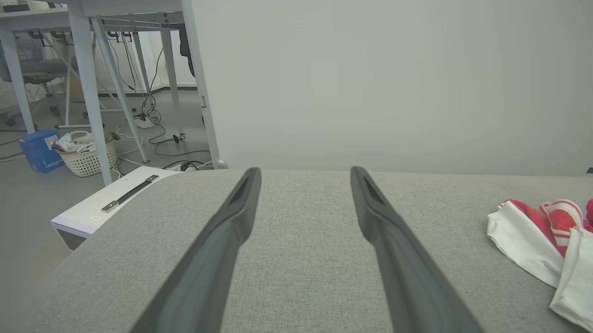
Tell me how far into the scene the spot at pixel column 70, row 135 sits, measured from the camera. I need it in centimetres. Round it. Around 119cm
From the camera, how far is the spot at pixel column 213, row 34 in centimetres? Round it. Around 56cm
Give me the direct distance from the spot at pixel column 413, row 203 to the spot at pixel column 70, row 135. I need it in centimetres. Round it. Around 166cm
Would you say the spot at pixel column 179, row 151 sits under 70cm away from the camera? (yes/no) No
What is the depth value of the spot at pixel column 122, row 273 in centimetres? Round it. Around 26cm
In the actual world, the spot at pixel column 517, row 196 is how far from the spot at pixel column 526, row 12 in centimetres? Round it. Around 41cm
